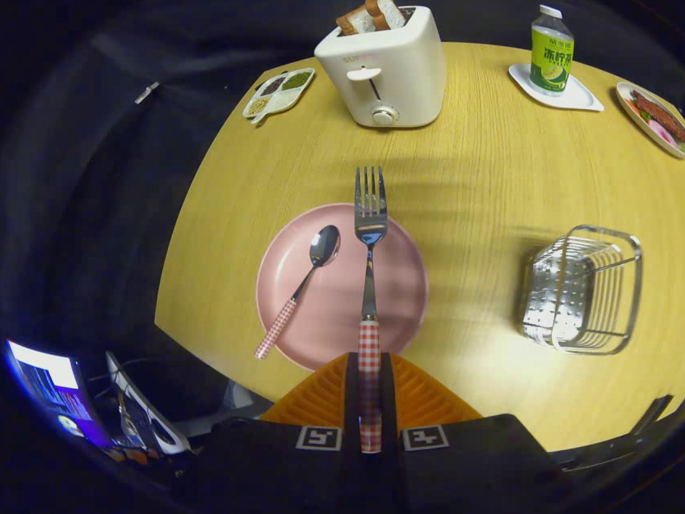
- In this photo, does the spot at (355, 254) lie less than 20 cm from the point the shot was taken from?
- No
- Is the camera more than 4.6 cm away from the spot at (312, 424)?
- Yes
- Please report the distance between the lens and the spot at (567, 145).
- 22.0 cm
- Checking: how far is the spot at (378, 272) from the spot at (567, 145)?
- 31.9 cm
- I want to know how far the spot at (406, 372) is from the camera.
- 11.7 cm
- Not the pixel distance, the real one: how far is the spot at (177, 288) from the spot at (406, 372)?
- 47.7 cm
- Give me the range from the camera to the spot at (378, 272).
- 28.5 cm
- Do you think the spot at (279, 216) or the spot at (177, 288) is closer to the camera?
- The spot at (279, 216)
